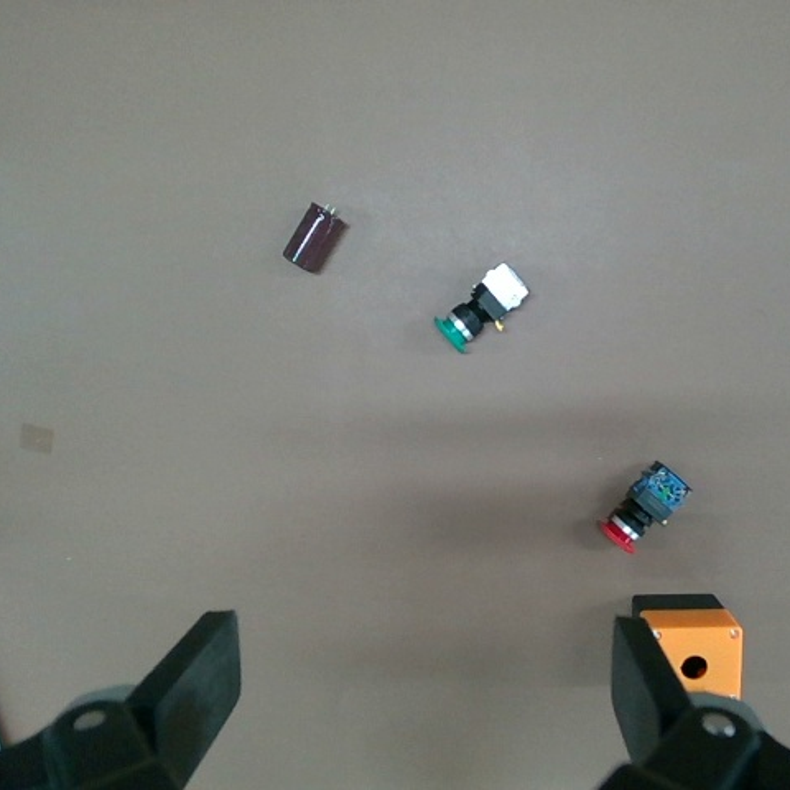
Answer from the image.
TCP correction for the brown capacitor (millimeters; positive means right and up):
-110, +155
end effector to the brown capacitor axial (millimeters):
378
